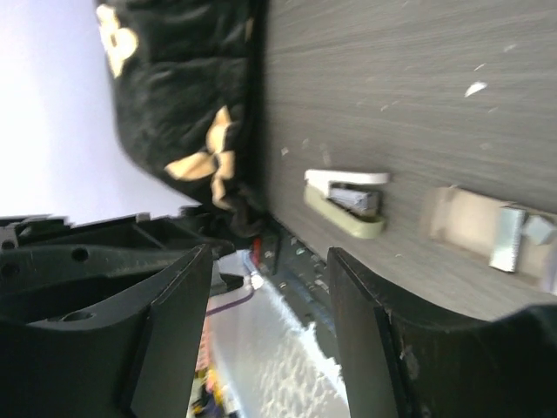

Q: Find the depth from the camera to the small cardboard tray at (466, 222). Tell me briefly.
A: Its depth is about 0.223 m.
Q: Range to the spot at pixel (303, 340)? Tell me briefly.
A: Around 0.448 m.
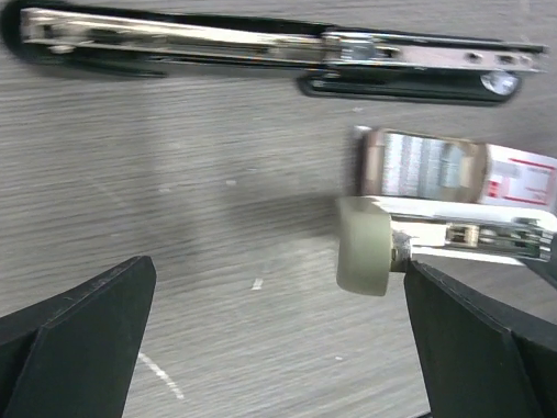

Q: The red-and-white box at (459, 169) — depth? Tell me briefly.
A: 0.272 m, roughly.
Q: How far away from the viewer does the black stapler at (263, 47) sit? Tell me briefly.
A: I'd estimate 0.208 m.
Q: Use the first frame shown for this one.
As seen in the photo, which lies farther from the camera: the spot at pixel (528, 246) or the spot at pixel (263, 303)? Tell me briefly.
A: The spot at pixel (263, 303) is more distant.
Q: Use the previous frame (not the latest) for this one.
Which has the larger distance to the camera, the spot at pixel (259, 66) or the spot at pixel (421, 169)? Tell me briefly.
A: The spot at pixel (259, 66) is deeper.
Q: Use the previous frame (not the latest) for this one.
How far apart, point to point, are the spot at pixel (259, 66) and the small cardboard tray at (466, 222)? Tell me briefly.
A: Approximately 0.414 m.
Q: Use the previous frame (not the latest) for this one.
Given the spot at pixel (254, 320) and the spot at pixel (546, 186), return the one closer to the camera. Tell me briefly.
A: The spot at pixel (546, 186) is nearer.
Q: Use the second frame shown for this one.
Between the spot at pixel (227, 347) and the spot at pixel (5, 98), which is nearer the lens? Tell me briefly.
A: Pretty sure it's the spot at pixel (5, 98).
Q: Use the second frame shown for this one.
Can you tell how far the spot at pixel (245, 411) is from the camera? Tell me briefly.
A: 0.241 m or so.
